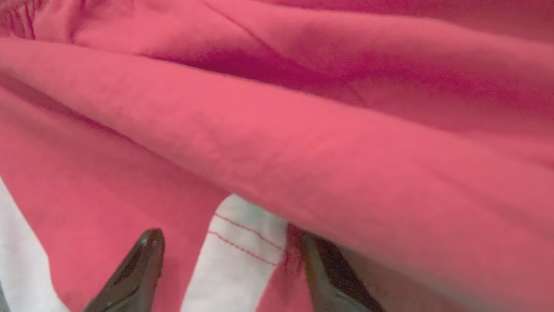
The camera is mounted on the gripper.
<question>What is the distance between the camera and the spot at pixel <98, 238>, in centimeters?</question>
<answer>Roughly 10.6 cm.</answer>
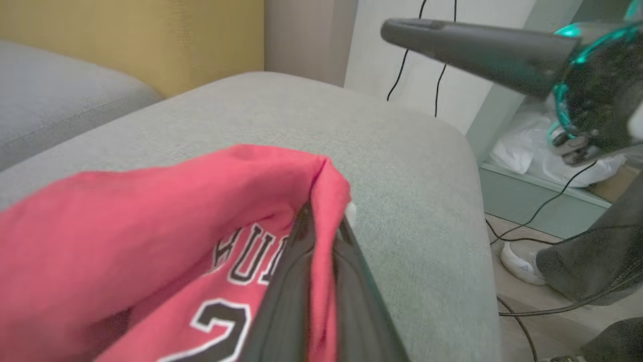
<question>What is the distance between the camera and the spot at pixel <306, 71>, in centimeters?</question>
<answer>Roughly 70.6 cm.</answer>
